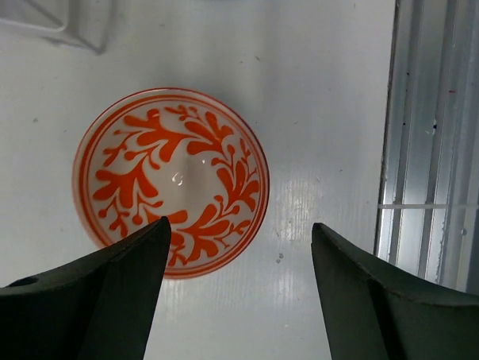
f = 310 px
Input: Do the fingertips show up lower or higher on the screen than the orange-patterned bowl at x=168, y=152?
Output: Lower
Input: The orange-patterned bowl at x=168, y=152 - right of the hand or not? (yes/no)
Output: No
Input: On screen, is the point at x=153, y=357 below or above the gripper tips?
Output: Below
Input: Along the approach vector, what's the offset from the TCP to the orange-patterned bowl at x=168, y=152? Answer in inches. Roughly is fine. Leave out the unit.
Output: 3
